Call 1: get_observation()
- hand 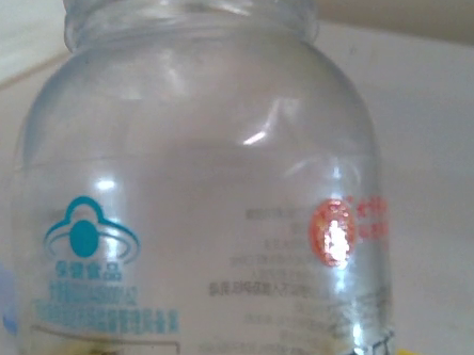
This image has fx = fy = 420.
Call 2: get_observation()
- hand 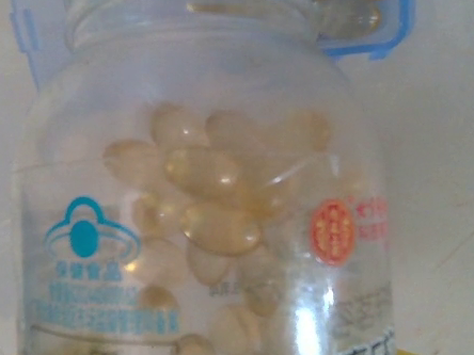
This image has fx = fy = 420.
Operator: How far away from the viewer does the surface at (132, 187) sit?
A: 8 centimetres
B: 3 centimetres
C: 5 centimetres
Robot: C
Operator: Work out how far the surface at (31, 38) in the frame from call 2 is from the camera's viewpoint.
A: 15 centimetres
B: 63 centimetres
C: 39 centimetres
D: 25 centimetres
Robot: A
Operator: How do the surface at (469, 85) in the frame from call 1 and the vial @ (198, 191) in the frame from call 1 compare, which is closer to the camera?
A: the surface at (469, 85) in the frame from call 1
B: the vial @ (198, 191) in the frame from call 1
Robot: B
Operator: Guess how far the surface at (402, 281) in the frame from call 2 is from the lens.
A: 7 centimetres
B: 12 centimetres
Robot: B
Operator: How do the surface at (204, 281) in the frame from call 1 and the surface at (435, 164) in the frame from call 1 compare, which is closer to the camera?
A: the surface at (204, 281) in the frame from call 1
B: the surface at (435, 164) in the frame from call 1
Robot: A
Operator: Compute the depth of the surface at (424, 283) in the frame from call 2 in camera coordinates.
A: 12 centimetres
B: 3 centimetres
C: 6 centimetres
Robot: A
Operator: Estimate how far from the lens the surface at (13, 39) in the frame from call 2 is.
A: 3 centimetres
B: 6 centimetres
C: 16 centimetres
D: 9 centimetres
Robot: C
